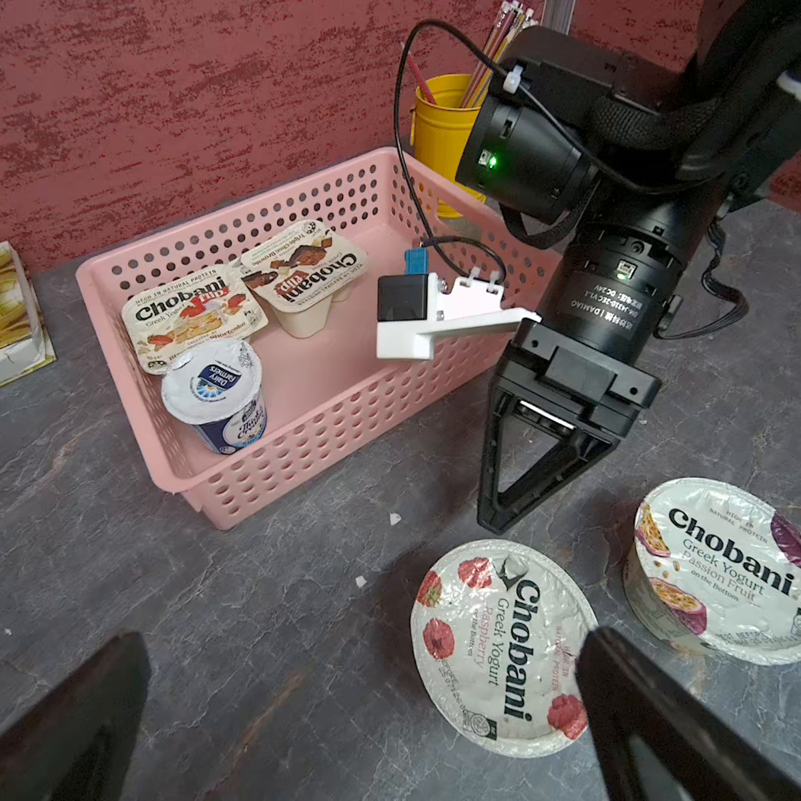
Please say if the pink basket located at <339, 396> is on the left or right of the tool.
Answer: left
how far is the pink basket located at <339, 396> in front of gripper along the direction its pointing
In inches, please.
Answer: 8.1
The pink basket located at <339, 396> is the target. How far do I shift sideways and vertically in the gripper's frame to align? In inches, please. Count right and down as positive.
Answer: (-0.6, 1.9)
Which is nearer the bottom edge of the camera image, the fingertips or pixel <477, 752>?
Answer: pixel <477, 752>
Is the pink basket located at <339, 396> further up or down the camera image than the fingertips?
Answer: up
